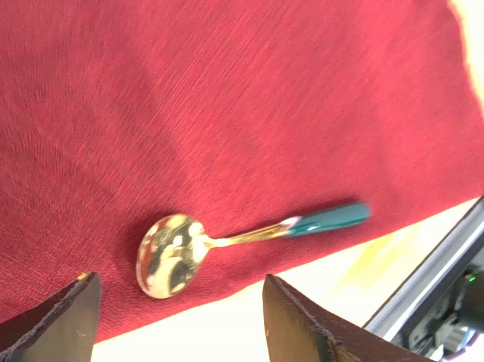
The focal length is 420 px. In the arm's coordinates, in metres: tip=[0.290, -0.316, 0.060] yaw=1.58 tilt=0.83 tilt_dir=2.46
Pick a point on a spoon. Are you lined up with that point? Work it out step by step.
Spoon: pixel (175, 245)
Spot straight below the gripper: (115, 247)
Gap right in the picture ≈ 0.028 m
Gap up in the picture ≈ -0.001 m
Picture right, in the arm's axes = (cos(yaw), sin(yaw)) = (cos(1.58), sin(1.58)) = (-0.009, 1.000)
Picture up, in the arm's axes = (-sin(yaw), cos(yaw)) = (-1.000, -0.009)
Move = gap right × picture right + gap up × picture up = 0.028 × (-0.009, 1.000) + (-0.001) × (-1.000, -0.009) = (0.001, 0.028) m
Goal = tip + move = (0.290, -0.316) + (0.001, 0.028) = (0.291, -0.288) m
Length of the move = √(0.001² + 0.028²) = 0.028 m
Lined up (within 0.02 m)? 0.028 ≥ 0.02, so no
